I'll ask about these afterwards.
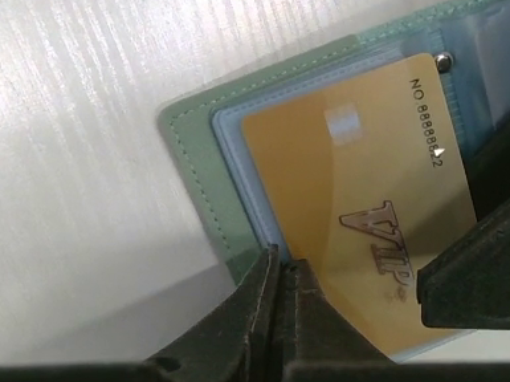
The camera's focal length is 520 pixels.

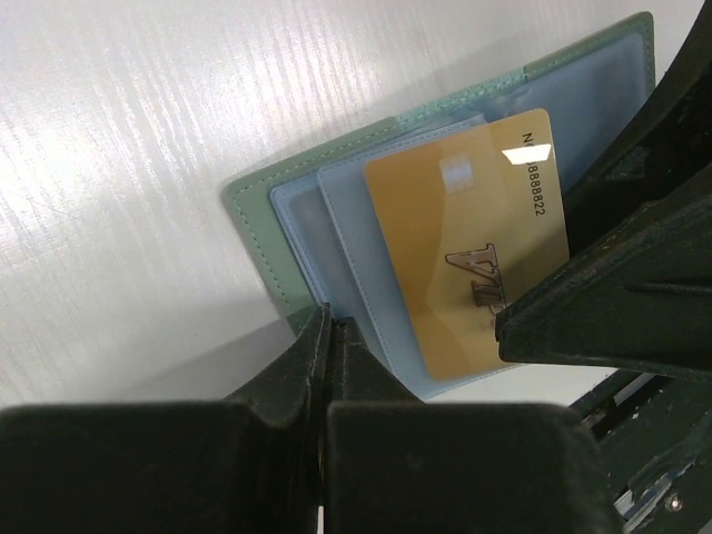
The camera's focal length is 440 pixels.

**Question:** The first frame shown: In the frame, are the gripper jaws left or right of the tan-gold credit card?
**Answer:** Left.

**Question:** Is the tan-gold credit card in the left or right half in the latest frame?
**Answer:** Right.

